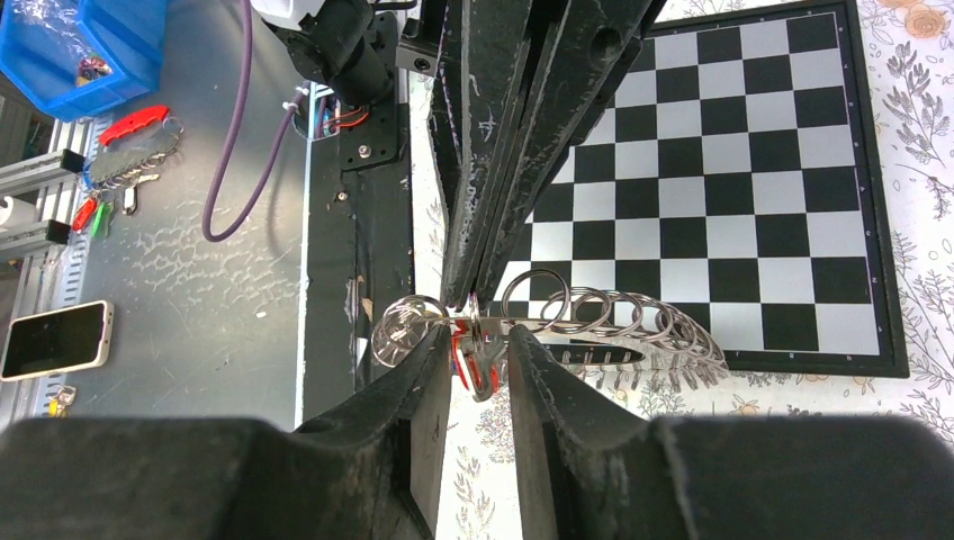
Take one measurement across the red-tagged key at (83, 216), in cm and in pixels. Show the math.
Actual span ≈ 5.0 cm
Opposite edges: (74, 231), (94, 199)
Span in pixels = √((94 − 74)² + (231 − 199)²) = 38 px
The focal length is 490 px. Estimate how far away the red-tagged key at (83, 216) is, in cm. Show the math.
Distance = focal length × actual span / span in pixels = 490 × 5.0 / 38 = 64.5 cm
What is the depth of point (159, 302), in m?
0.569
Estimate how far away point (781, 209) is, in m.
0.375
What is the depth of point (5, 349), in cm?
64.1
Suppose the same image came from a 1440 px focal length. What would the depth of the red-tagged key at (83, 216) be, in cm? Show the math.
Distance = focal length × actual span / span in pixels = 1440 × 5.0 / 38 = 189.5 cm
